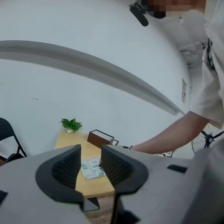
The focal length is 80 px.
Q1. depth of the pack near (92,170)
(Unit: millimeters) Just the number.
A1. 336

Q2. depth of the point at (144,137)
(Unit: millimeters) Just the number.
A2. 1350

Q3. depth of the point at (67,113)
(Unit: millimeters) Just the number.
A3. 696

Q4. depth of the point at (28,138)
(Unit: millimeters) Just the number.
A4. 514

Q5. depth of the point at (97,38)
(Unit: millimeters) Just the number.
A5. 561

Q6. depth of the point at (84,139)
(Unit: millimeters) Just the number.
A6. 697

